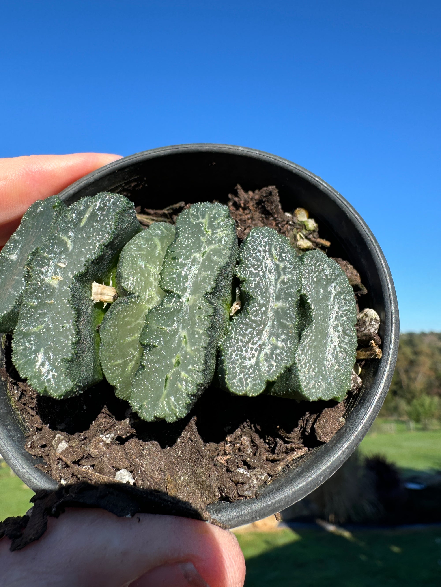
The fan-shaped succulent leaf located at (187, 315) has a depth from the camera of 7.6 cm.
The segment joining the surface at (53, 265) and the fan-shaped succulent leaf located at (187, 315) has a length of 2.8 cm.
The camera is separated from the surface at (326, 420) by 8.5 cm.
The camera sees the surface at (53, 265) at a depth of 8.1 cm.
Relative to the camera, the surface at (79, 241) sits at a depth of 8.2 cm.
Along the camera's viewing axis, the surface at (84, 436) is 8.8 cm out.
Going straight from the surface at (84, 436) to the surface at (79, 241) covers 4.0 cm.
